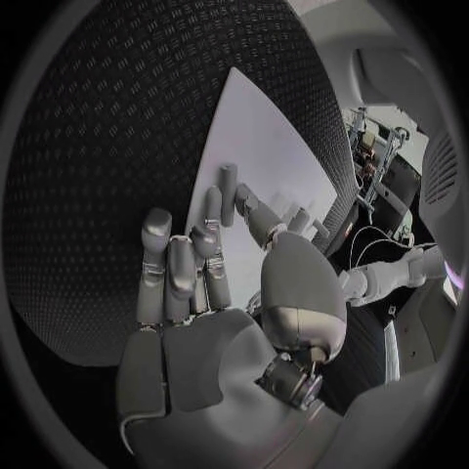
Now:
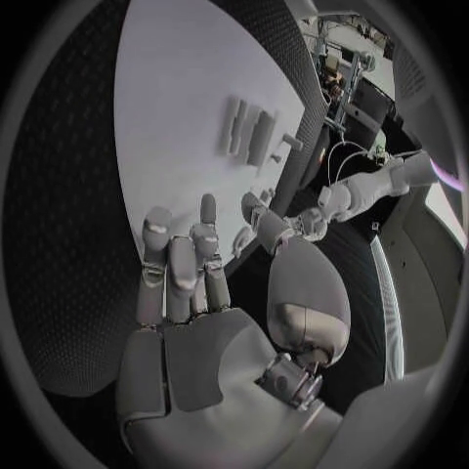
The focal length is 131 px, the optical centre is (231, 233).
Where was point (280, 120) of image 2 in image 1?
[313, 209]
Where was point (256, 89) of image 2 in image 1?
[299, 186]
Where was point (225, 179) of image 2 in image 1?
[258, 252]
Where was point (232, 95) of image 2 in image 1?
[279, 191]
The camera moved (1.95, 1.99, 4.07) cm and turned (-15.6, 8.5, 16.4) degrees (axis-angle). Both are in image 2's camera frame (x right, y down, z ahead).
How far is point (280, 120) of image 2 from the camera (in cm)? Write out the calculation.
Match in image 1: (313, 209)
Lens distortion: too large to triangulate
Depth ≈ 20.6 cm
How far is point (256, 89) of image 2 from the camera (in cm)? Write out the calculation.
Match in image 1: (299, 186)
Lens distortion: too large to triangulate
Depth ≈ 13.0 cm
